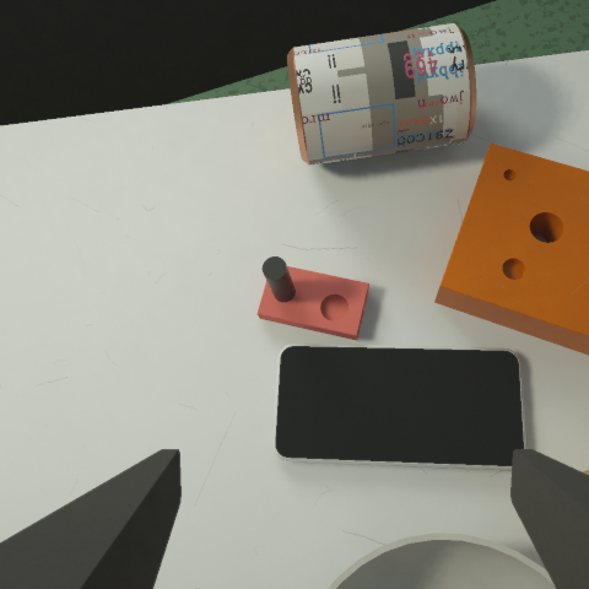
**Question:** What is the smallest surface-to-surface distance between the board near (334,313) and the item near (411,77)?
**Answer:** 6.8 centimetres.

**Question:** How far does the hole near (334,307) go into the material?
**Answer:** 0.4 centimetres.

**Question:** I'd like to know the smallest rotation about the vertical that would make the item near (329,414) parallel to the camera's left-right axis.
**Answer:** 3 deg.

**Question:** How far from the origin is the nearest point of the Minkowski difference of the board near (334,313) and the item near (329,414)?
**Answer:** 0.4 centimetres.

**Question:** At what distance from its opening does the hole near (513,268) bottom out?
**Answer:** 0.7 centimetres.

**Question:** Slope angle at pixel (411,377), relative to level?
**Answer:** 0 deg.

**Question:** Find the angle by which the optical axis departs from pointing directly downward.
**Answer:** 19 deg.

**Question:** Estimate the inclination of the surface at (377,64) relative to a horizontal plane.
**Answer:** 6 deg.

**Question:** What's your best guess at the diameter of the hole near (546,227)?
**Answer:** 2.0 centimetres.

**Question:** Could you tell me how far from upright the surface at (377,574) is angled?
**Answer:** 34 deg.

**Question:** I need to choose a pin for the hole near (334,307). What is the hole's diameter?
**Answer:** 1.8 centimetres.

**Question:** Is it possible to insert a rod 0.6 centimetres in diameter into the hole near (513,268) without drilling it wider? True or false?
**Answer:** True.

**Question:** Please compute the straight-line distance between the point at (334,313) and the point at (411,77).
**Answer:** 14.9 centimetres.

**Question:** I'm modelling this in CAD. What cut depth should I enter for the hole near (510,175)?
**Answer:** 0.5 centimetres.

